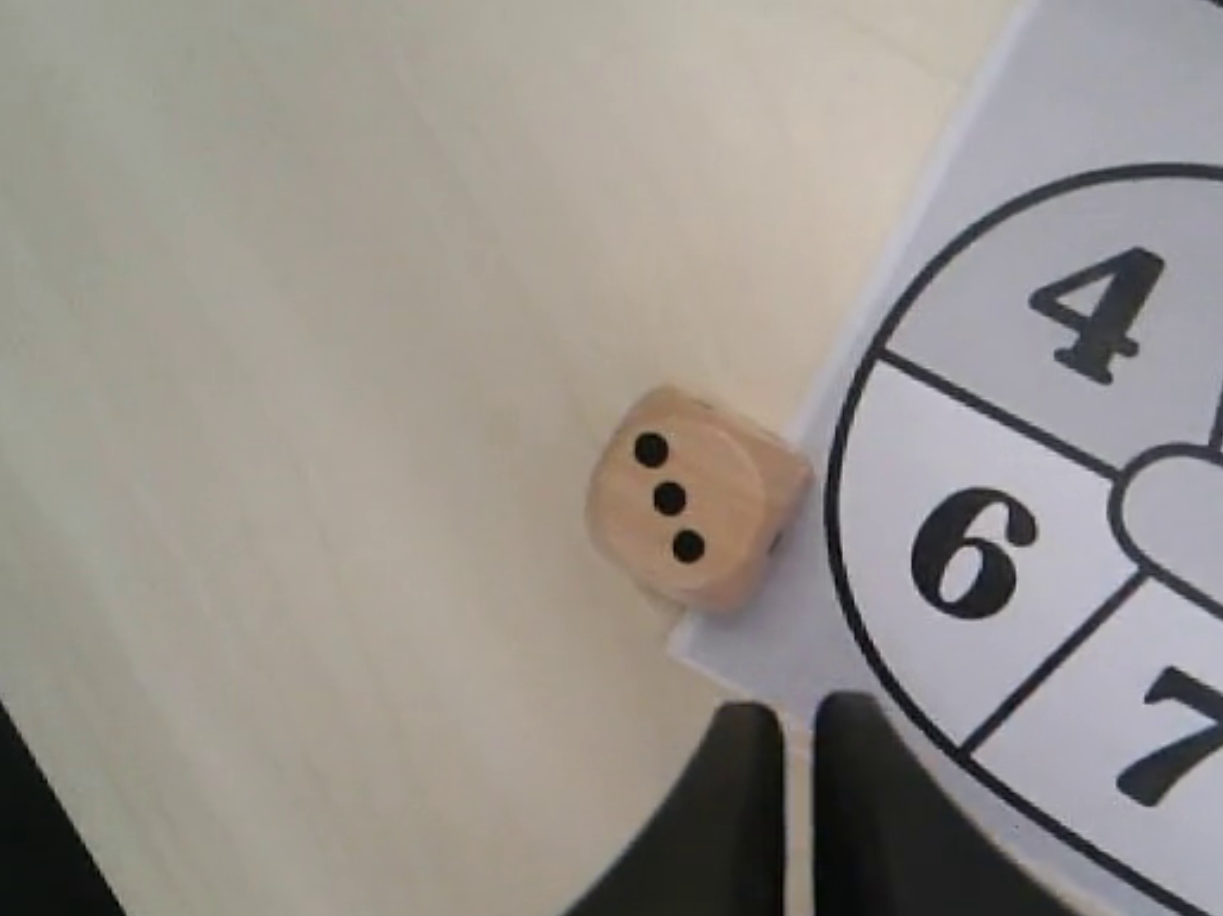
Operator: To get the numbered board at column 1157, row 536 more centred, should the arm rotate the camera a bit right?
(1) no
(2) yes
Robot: 2
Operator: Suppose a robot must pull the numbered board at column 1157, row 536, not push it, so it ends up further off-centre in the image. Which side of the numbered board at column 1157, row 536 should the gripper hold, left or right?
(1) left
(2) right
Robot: 2
